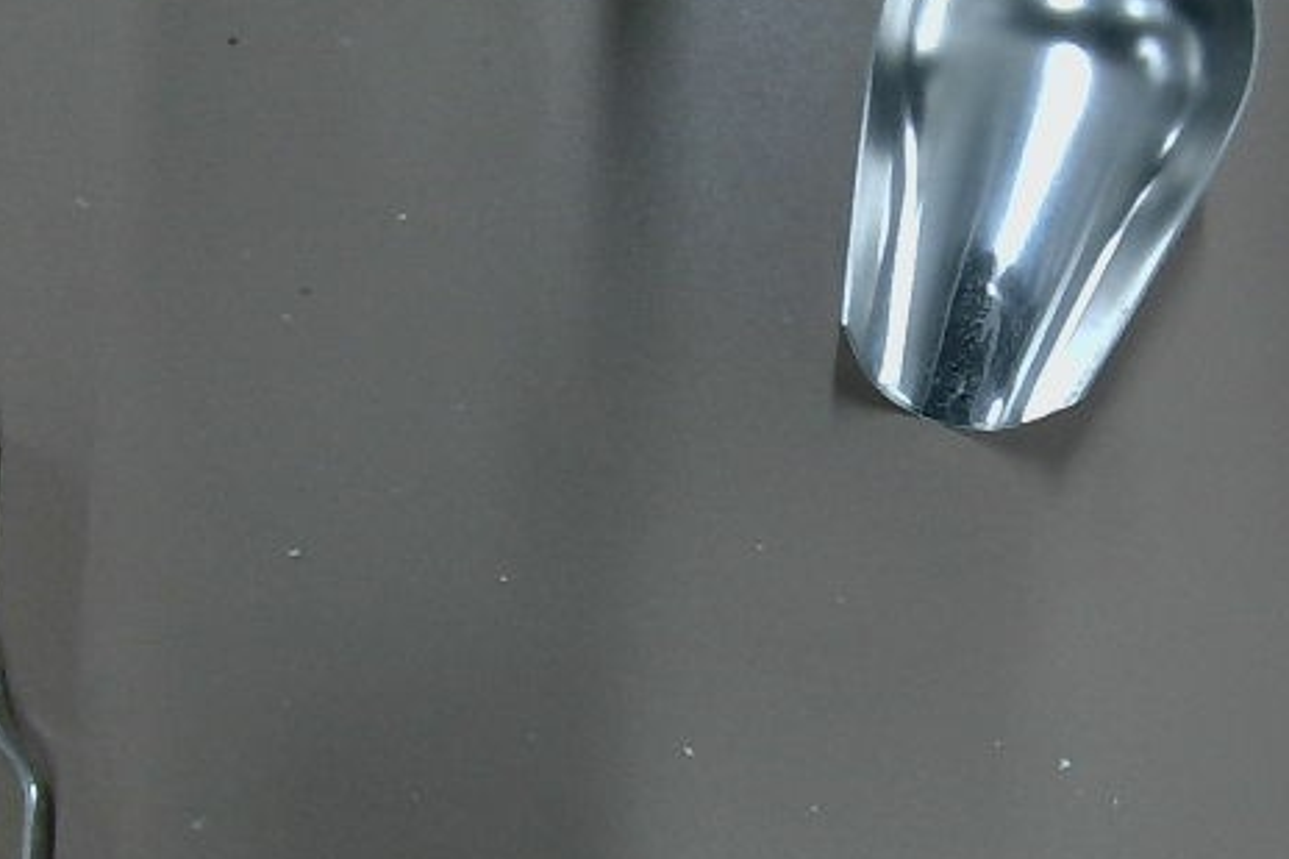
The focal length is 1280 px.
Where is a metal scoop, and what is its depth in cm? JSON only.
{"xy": [1040, 157], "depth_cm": 34.4}
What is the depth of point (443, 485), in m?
0.351
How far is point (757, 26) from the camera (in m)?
0.366
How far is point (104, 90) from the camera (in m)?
0.353
